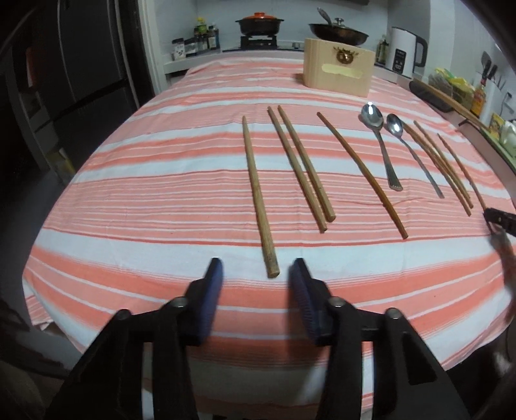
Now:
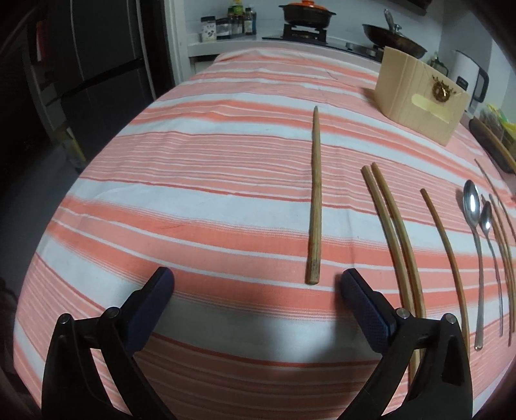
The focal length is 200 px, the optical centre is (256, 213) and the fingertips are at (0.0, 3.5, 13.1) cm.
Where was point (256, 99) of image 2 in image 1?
[211, 92]
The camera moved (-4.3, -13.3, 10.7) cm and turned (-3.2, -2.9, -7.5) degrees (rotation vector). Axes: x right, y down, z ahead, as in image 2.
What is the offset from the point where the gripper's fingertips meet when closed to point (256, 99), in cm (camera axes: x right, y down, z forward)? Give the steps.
Match in image 1: (211, 92)
Lens distortion: too large to triangulate
Depth ~ 24.6 cm
Right of the camera ~ 0.1 cm
Down from the camera ~ -16.0 cm
From the fingertips = (right, down, depth) - fingertips = (0.1, -16.0, 24.6) - (0.0, 3.5, 13.1) = (0.1, -19.5, 11.5) cm
Between the fingers? no
